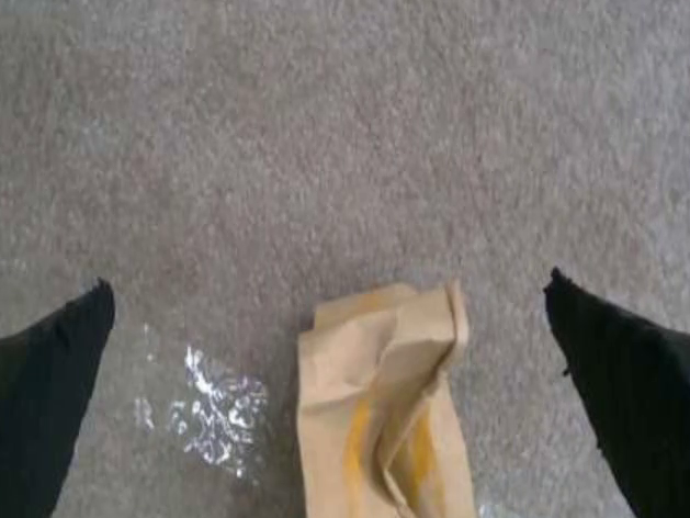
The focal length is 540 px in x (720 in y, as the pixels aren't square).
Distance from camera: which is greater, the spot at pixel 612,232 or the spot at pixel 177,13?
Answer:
The spot at pixel 612,232, by depth.
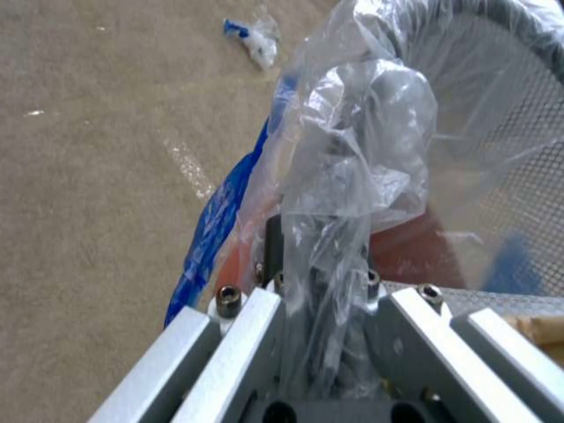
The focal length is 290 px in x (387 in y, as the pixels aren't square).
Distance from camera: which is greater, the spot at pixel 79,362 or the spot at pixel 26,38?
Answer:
The spot at pixel 26,38, by depth.
